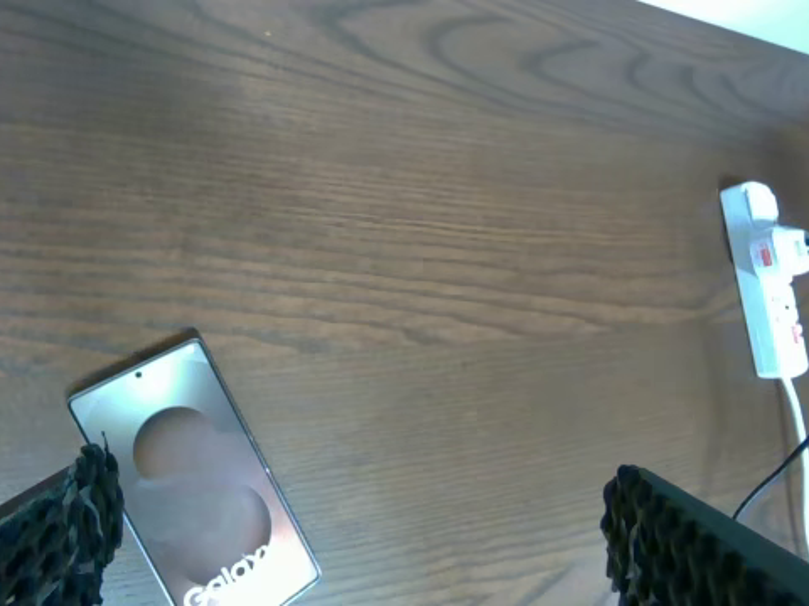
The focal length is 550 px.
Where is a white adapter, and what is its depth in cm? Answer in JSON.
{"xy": [776, 255], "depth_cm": 52.9}
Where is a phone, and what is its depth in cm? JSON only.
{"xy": [209, 519], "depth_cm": 30.8}
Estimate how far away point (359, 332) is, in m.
0.377
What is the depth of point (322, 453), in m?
0.351
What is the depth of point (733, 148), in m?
0.618
